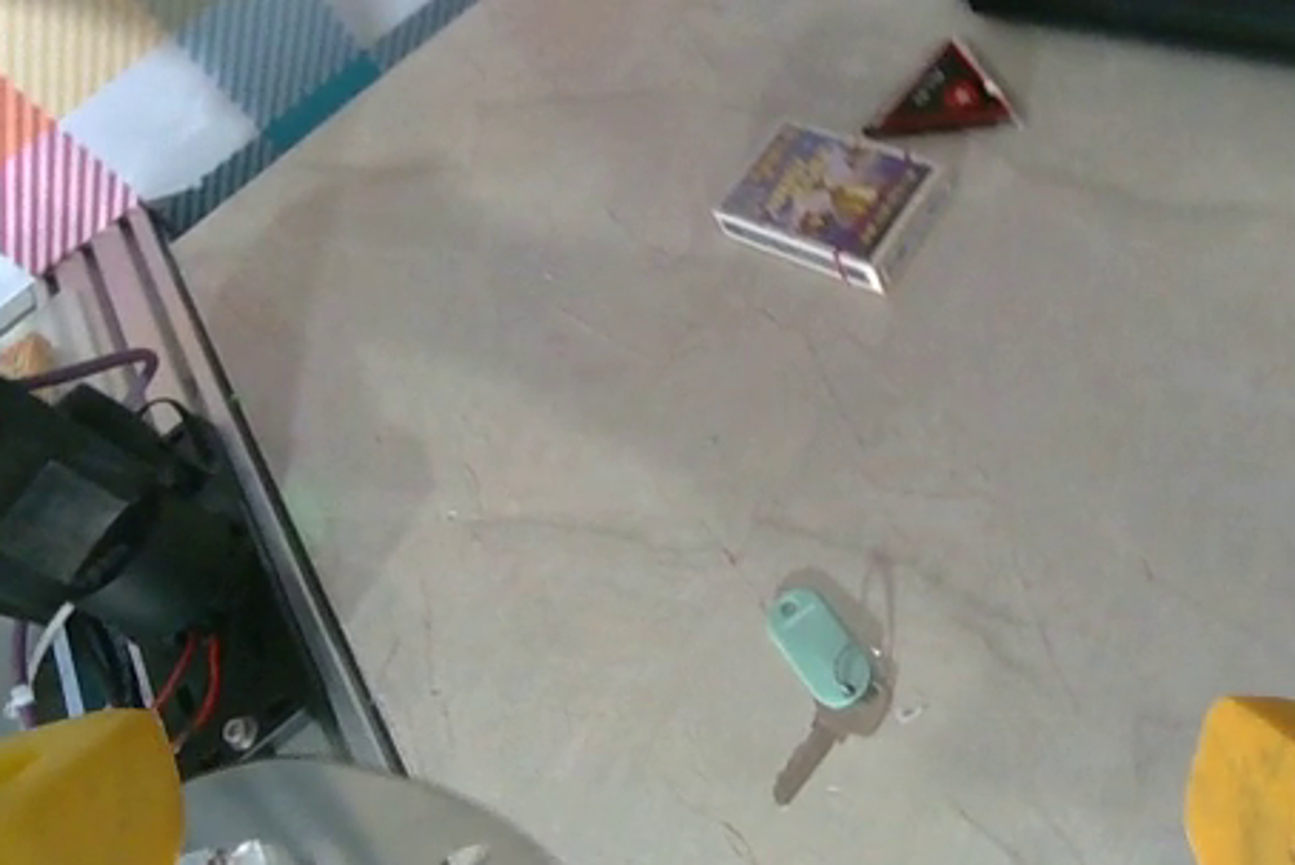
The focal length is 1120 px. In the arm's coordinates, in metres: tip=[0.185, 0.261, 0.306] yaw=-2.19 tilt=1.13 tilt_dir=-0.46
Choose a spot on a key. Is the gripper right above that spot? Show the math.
Key: pixel (822, 649)
Spot straight below the gripper: below the picture
Offset right in the picture ≈ -0.045 m
Offset up in the picture ≈ 0.127 m
Picture right, in the arm's axes = (cos(yaw), sin(yaw)) = (cos(-2.19), sin(-2.19)) = (-0.580, -0.814)
Picture up, in the arm's axes = (-sin(yaw), cos(yaw)) = (0.814, -0.580)
Move = offset right * picture right + offset up * picture up = -0.045 * (-0.580, -0.814) + 0.127 * (0.814, -0.580) = (0.129, -0.037) m
New position = tip + move = (0.185, 0.261) + (0.129, -0.037) = (0.314, 0.224) m
Length of the move = sqrt(0.129^2 + (-0.037)^2) = 0.134 m
Lined up (within 0.02 m)? 0.134 >= 0.02, so no
